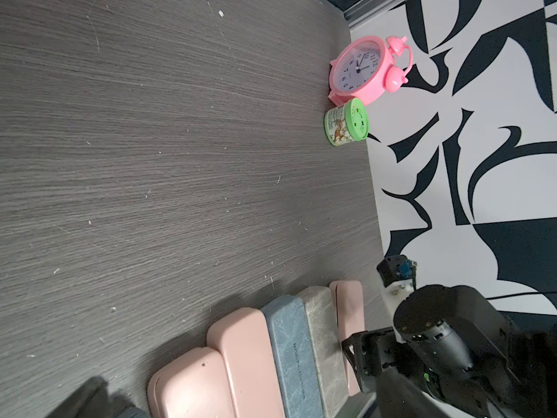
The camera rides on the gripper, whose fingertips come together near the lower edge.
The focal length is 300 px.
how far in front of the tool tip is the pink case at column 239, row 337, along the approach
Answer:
Around 164 millimetres forward.
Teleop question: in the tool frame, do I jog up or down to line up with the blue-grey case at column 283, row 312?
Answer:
Move down.
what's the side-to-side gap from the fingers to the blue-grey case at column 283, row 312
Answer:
Around 53 millimetres right.
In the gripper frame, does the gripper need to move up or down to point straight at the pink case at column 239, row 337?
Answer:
Go down.
